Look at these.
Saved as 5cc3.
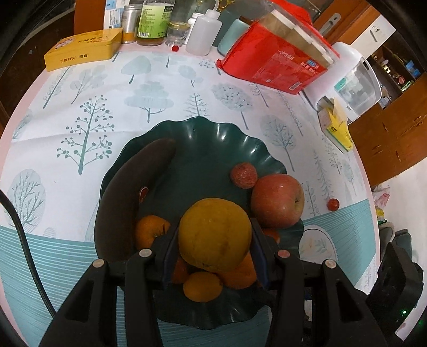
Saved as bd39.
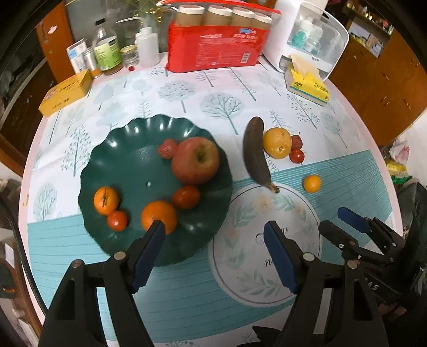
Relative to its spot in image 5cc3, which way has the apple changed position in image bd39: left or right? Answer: left
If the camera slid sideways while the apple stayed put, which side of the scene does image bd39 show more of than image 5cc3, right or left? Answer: right
